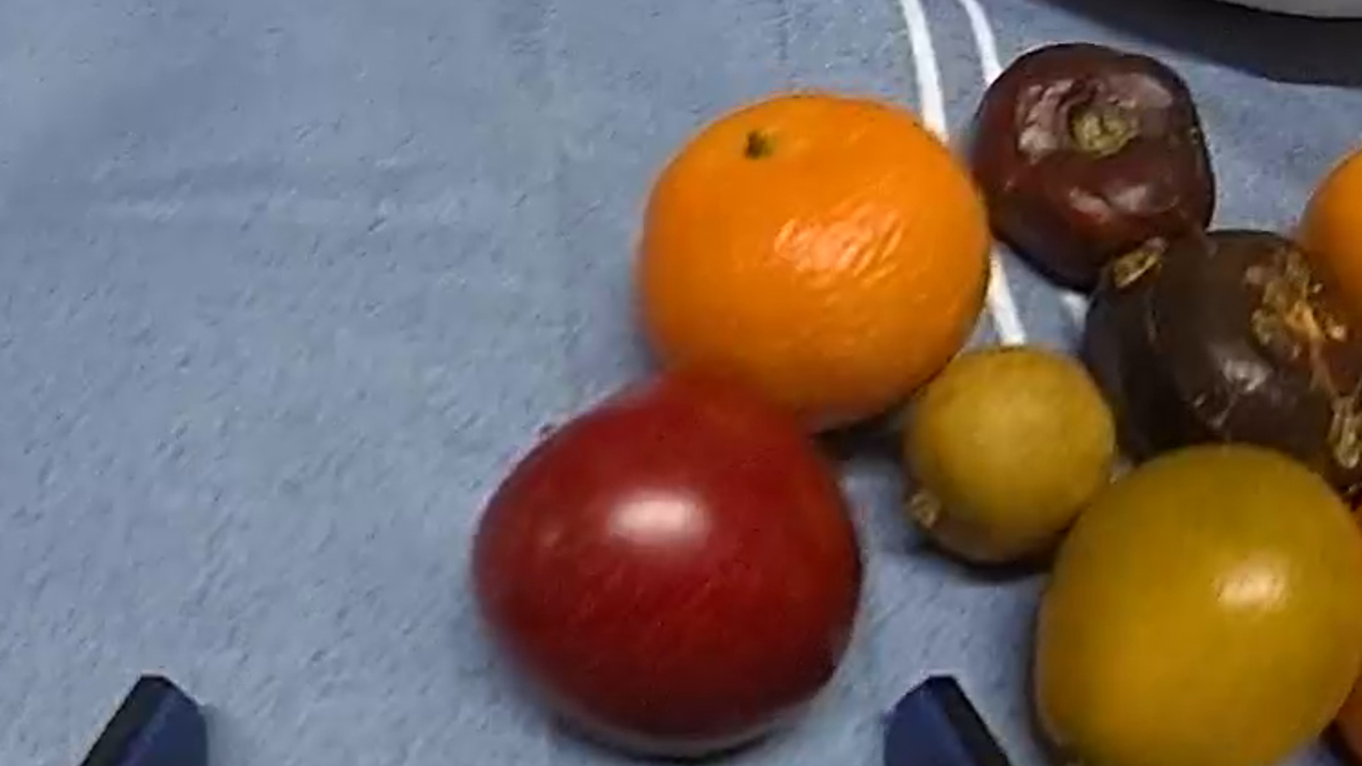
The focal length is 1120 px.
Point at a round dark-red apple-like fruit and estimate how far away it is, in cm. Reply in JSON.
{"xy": [666, 564], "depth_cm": 9.9}
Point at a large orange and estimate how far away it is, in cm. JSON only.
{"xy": [811, 261], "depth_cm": 12.2}
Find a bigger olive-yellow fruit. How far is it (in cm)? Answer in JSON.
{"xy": [1202, 628], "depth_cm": 9.6}
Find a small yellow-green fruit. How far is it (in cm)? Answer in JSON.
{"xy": [1011, 455], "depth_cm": 11.7}
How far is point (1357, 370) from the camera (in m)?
0.122
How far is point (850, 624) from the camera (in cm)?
10.8
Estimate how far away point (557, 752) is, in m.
0.121
